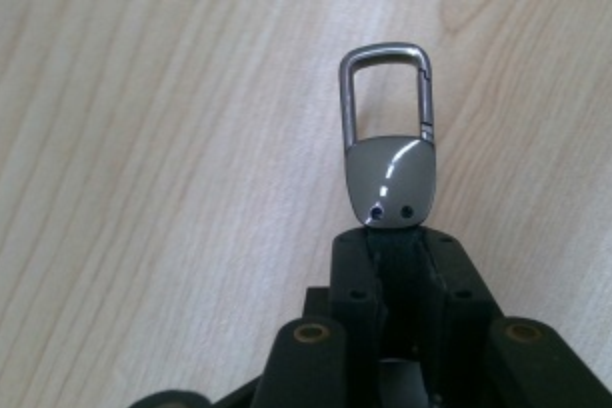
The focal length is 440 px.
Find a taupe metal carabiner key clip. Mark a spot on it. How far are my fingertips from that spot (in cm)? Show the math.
Where the fingertips would meet: pixel (385, 269), depth ≈ 11.4 cm
Taupe metal carabiner key clip: pixel (391, 163), depth ≈ 9.0 cm
Forward = object depth - fingertip depth = 9.0 - 11.4 = -2.4 cm
Right of the fingertips ≈ -0.1 cm
Down from the fingertips ≈ -2.4 cm
Total distance = √(forward² + right² + down²) = √((-2.4)² + (-0.1)² + (-2.4)²) = 3.4 cm
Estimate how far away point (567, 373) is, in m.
0.062
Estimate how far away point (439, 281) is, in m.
0.084
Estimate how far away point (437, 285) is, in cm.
8.3
